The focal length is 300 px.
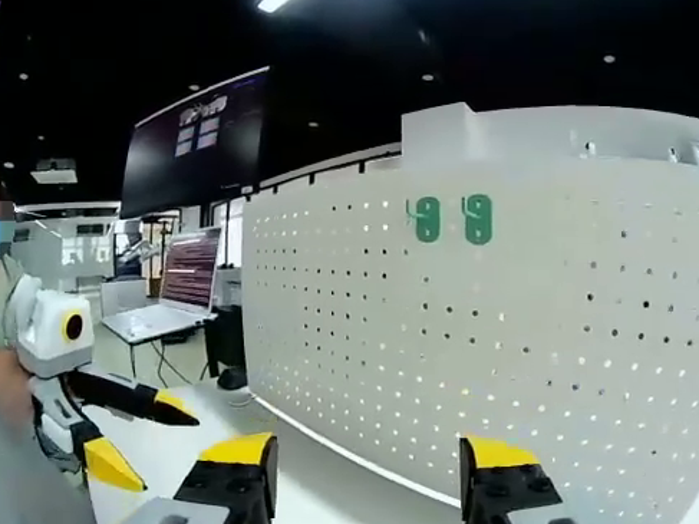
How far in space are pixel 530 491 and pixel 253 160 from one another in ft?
2.377

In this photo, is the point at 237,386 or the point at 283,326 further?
the point at 237,386

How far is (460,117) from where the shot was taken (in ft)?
8.498

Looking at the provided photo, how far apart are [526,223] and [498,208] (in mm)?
28

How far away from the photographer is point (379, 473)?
0.322m

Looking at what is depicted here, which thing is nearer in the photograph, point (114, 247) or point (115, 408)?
point (115, 408)

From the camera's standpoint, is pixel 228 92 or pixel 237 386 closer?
pixel 237 386

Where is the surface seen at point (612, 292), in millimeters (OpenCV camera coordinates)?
(204, 16, 171)

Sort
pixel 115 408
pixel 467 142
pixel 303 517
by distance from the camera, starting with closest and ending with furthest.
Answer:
pixel 115 408 → pixel 303 517 → pixel 467 142

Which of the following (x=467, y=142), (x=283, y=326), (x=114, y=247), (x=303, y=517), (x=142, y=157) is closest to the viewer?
(x=303, y=517)

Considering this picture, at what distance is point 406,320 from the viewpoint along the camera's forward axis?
0.992 ft

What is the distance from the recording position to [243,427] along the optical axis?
424 millimetres

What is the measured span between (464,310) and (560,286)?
9.2cm

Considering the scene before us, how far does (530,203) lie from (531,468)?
0.703 feet

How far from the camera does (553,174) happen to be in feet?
0.671

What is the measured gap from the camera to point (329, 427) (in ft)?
1.263

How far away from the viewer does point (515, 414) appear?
0.220 meters

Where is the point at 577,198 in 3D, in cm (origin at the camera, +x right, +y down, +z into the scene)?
(18.1, -5.7, 19.1)

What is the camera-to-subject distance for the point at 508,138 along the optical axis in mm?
2392

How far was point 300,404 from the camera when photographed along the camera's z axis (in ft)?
1.407

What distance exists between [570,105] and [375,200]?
9.598 ft

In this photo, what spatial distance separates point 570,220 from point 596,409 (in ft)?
0.532

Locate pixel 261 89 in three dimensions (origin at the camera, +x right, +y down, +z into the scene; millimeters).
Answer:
(-221, -438, 656)
